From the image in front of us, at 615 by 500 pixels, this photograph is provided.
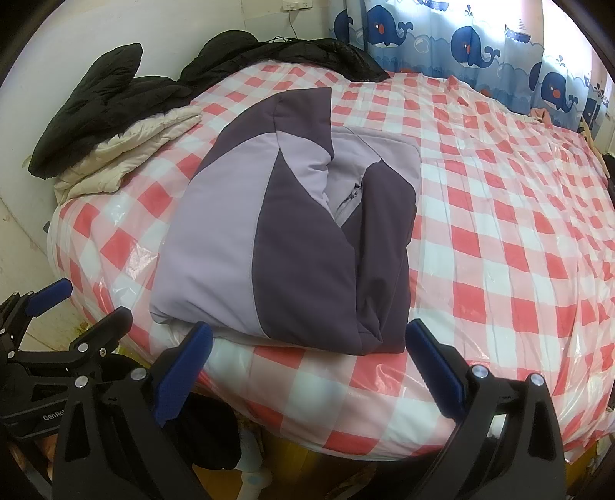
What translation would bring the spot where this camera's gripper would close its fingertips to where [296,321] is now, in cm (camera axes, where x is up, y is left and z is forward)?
(-1.2, 1.0, 3.9)

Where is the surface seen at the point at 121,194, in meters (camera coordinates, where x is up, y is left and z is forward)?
(0.113, 0.347, 0.326)

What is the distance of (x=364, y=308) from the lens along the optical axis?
7.25 inches

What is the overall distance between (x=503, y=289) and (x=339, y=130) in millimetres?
362

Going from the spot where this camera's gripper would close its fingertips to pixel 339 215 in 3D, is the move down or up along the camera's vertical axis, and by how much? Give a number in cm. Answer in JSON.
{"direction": "up", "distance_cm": 7.6}

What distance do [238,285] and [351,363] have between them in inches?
5.89

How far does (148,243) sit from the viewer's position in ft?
1.07

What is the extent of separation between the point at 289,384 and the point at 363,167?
262 mm

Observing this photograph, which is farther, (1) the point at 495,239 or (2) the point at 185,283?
(1) the point at 495,239

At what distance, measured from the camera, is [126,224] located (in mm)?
315

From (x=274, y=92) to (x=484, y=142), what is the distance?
0.74 meters

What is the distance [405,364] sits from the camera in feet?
0.75

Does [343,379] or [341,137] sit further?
[341,137]

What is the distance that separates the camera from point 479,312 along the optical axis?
0.855 ft

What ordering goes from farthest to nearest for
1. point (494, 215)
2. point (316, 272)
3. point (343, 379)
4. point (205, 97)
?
1. point (205, 97)
2. point (494, 215)
3. point (343, 379)
4. point (316, 272)

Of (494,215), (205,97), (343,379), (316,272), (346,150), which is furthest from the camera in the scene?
(205,97)

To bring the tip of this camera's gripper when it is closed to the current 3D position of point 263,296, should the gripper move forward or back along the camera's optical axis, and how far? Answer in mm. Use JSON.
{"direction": "forward", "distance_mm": 46}

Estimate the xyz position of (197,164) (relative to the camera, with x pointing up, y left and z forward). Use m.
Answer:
(0.197, 0.241, 0.445)

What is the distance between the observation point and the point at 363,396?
0.21 m

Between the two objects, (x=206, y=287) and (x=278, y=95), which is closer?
(x=206, y=287)

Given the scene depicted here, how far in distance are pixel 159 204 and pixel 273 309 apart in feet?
1.14

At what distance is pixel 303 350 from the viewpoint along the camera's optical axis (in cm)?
24.7

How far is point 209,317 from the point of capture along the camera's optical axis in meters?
0.19

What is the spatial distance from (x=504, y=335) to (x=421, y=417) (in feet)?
0.56

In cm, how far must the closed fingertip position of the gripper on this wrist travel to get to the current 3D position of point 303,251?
6.8

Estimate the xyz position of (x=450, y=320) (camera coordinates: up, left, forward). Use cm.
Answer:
(-8.5, -18.5, 26.0)

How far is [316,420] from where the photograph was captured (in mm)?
209
